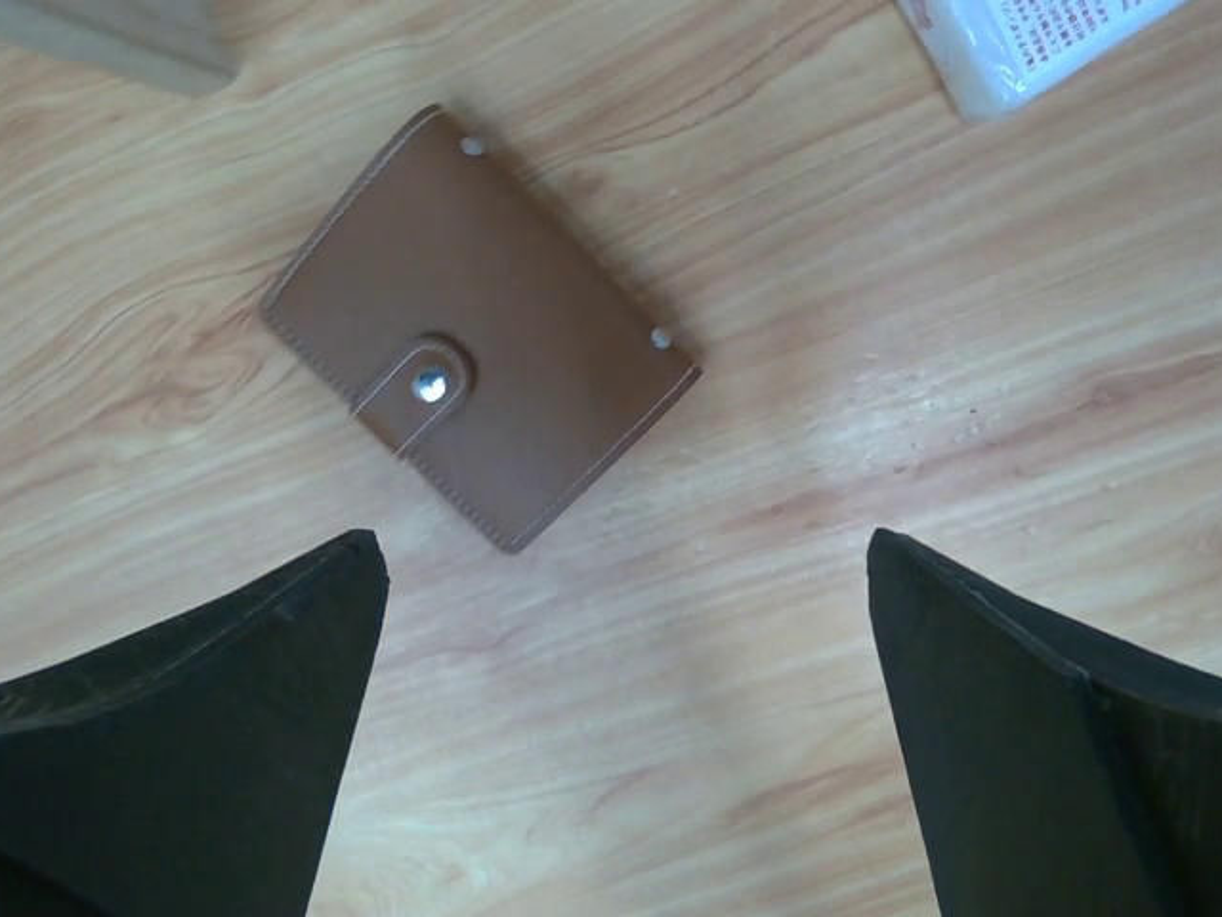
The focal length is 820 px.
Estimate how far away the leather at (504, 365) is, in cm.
22.7
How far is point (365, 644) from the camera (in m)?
0.139
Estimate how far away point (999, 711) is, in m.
0.096
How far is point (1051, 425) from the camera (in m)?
0.236
